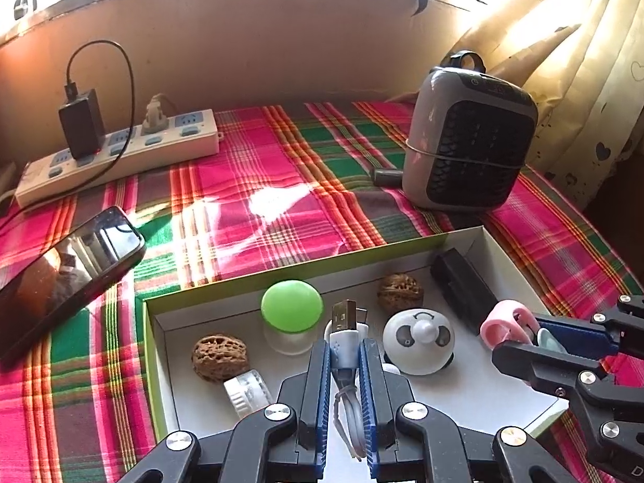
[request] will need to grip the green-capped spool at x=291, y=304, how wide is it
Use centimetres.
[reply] 3
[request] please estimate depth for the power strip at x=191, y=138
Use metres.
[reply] 0.28
